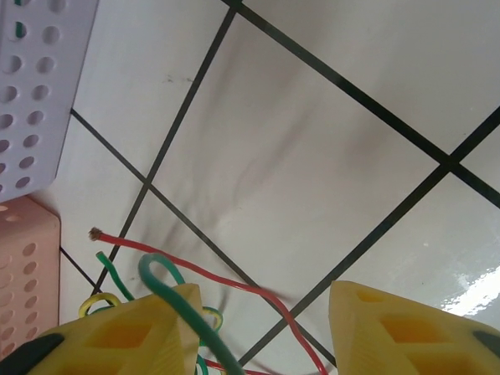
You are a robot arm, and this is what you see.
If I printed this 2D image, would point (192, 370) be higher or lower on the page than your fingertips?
In the 2D image, point (192, 370) appears lower than the fingertips.
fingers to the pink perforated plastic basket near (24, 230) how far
Something like 17.5 centimetres.
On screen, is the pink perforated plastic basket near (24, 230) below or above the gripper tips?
The pink perforated plastic basket near (24, 230) appears above the gripper tips in the photo.
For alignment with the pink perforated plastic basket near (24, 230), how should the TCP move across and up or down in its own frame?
Move the gripper 14.2 centimetres left and 4.4 centimetres down.
